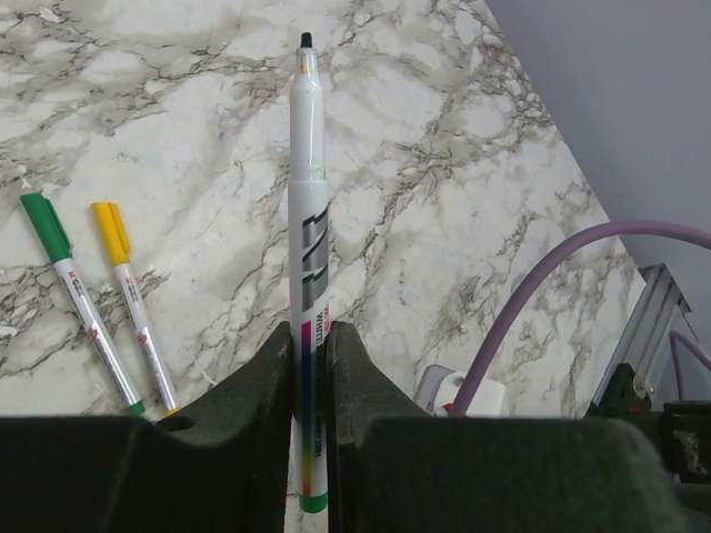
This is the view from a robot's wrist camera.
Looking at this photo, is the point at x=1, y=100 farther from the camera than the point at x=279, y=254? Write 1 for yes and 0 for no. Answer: 0
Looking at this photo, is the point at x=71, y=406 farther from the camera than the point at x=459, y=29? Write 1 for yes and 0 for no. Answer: 0
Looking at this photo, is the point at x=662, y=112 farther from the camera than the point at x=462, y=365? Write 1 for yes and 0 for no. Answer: 1
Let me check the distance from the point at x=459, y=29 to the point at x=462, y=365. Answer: 39.8 centimeters
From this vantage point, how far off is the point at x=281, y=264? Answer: 36.1 centimeters
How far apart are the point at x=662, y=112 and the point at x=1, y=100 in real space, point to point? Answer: 69.2 centimeters
